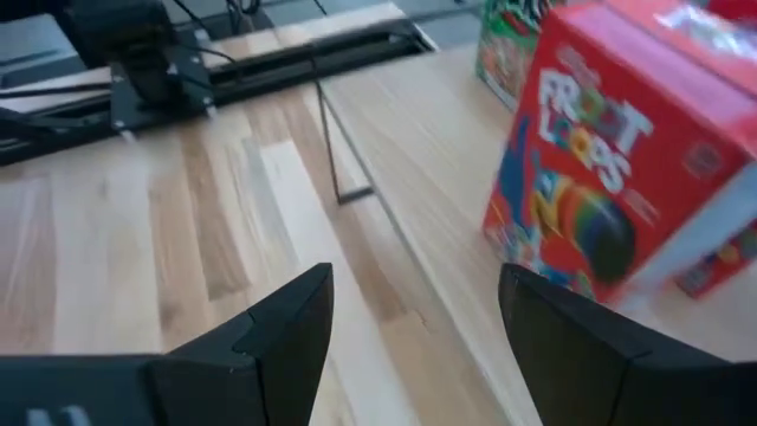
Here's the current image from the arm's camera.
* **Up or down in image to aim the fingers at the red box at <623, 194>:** Up
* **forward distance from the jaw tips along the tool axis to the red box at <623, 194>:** 1.5 cm
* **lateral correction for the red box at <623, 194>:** Right
